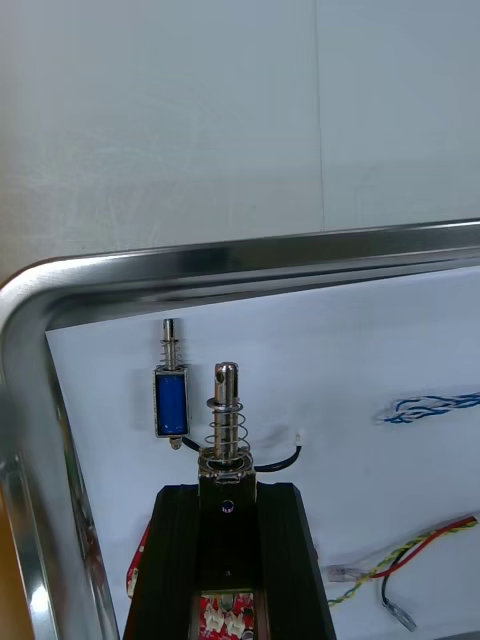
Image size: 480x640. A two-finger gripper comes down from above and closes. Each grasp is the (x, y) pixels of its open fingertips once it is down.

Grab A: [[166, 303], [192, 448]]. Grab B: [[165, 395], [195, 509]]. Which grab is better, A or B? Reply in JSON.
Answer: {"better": "A", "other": "finger_hits_object"}

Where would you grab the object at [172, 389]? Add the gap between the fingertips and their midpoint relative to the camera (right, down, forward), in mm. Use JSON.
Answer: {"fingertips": [[130, 375], [210, 370]], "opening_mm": 36, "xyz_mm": [-27, 29, 181]}

